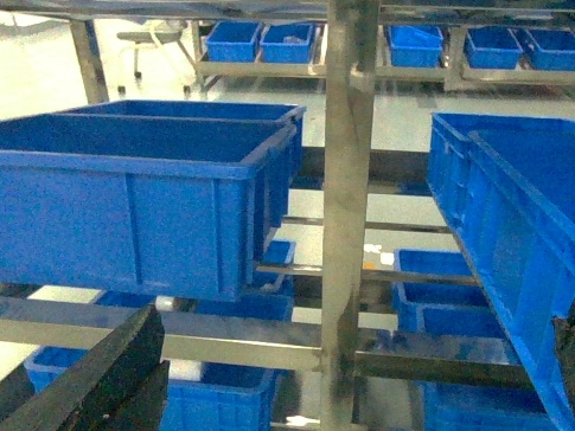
Of the spot at pixel <200, 418> and the spot at pixel <90, 198>, the one in front from the camera's view is the spot at pixel <90, 198>.
The actual distance between the spot at pixel <200, 418> and the spot at pixel <2, 293> is close to 36.6 cm.
From the camera's viewpoint, the farther of the spot at pixel <2, 293> and the spot at pixel <351, 136> is the spot at pixel <2, 293>.
The depth at the spot at pixel <545, 352> is 41.5 cm.
